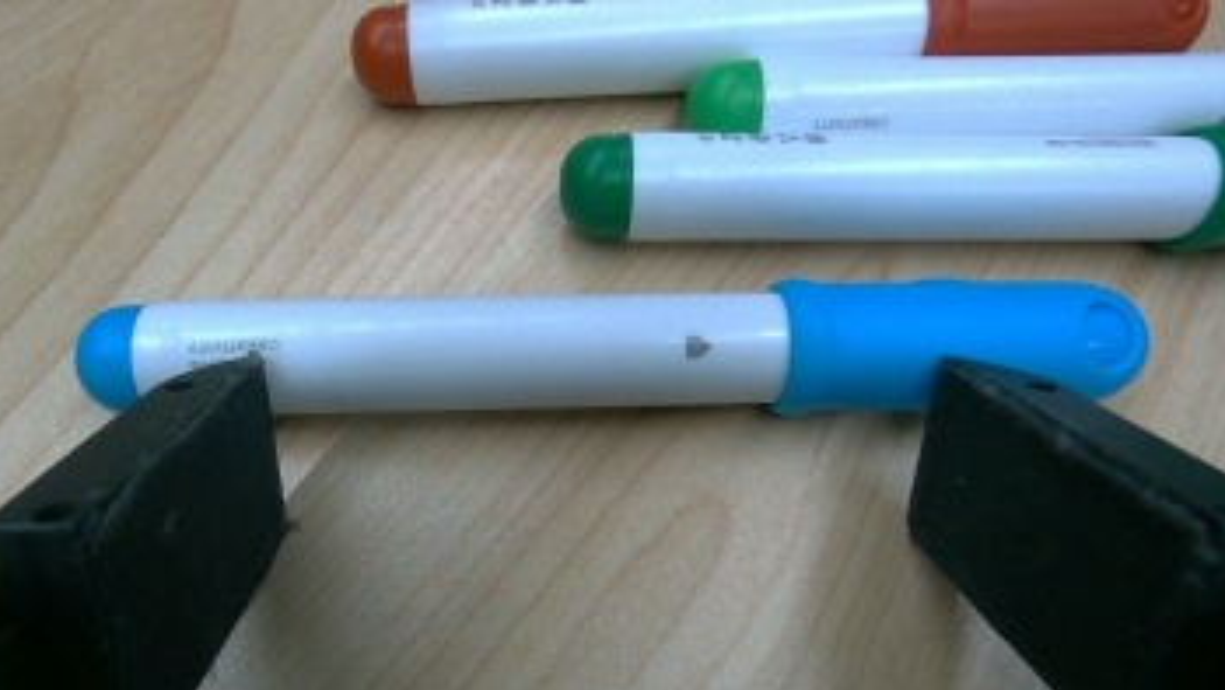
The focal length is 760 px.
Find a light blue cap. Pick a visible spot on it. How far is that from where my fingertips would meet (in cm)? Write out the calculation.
Where the fingertips would meet: at (610, 434), depth ≈ 11.2 cm
Light blue cap: at (873, 330), depth ≈ 9.3 cm
Ahead = object depth - fingertip depth = 9.3 - 11.2 = -1.9 cm
Right of the fingertips ≈ 3.0 cm
Down from the fingertips ≈ -1.3 cm
Distance = √(ahead² + right² + down²) = √((-1.9)² + 3.0² + (-1.3)²) = 3.8 cm
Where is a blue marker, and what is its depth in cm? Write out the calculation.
Location: (806, 345)
Edge pixels: (78, 346), (1146, 346)
Apparent span = 1146 - 78 = 1068 px
Physical span ≈ 13.3 cm
Distance from the camera = focal length · physical span / apparent span = 760 · 13.3 / 1068 = 9.5 cm
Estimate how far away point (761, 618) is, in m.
0.094
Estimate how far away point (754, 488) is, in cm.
10.1
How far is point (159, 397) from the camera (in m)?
0.076
